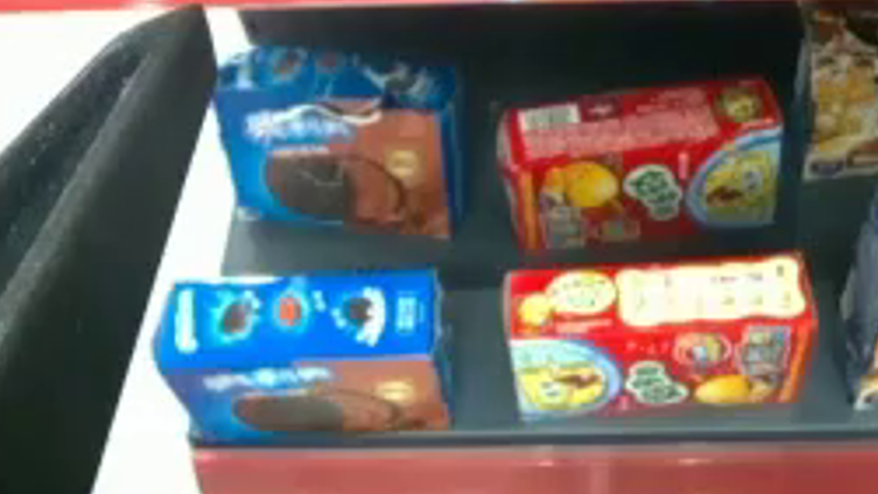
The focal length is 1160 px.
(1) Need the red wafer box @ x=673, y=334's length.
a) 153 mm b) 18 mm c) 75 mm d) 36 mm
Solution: a
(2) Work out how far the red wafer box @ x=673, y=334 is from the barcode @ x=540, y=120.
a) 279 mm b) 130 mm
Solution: b
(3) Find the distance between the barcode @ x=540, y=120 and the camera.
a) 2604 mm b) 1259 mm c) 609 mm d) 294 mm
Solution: c
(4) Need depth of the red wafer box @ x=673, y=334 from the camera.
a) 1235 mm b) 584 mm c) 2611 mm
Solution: b
